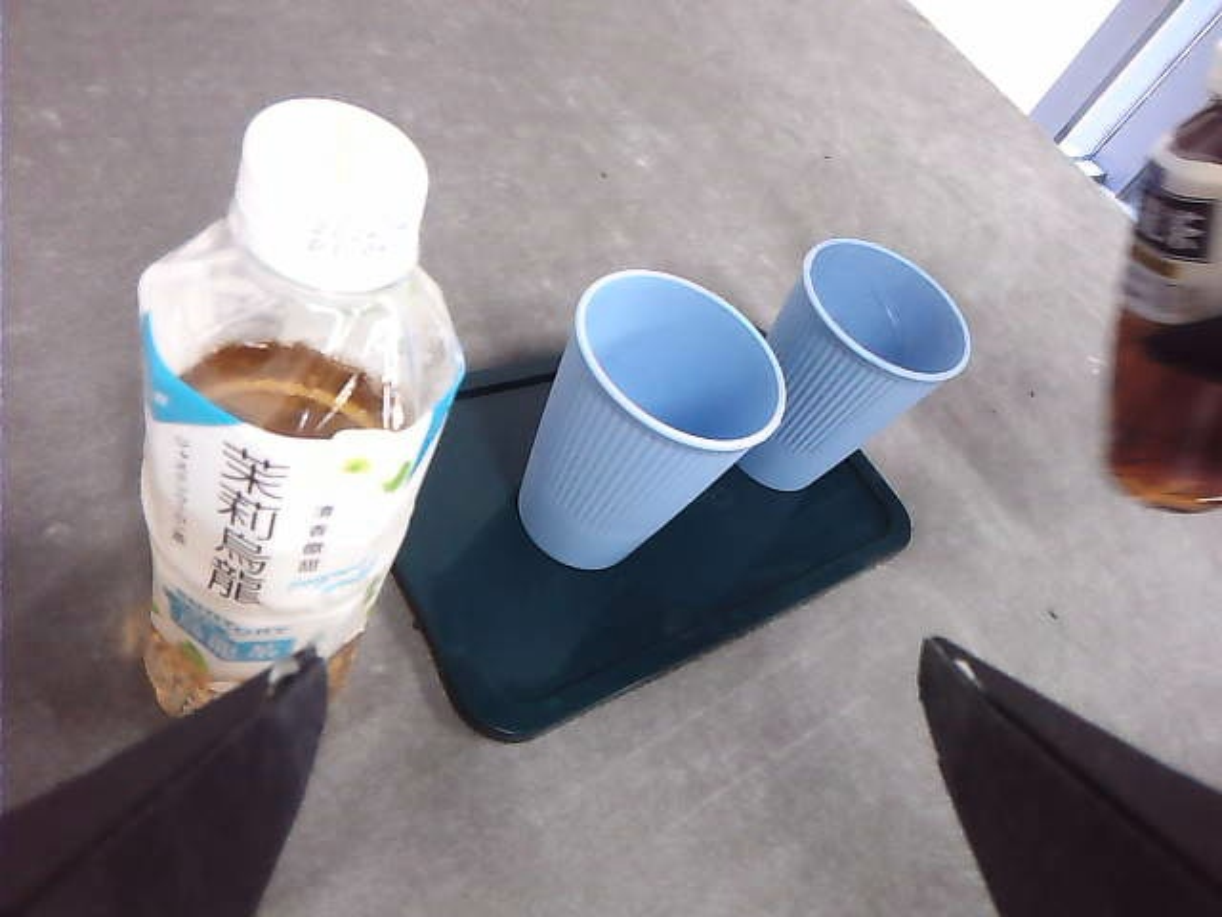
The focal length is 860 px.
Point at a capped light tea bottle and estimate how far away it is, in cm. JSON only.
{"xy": [289, 423], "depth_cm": 16.2}
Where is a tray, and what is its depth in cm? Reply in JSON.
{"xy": [575, 652], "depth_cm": 34.6}
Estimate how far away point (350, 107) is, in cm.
15.3
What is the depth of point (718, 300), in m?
0.338
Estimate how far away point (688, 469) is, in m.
0.300
